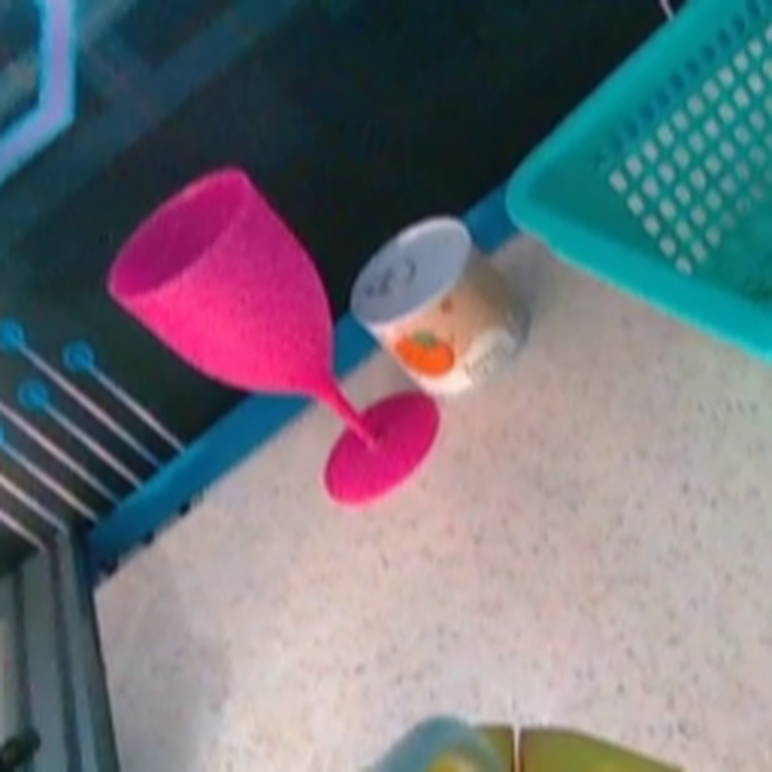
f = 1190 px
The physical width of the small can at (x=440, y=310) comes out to 9 cm.
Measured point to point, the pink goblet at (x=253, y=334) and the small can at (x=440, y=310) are 10 cm apart.
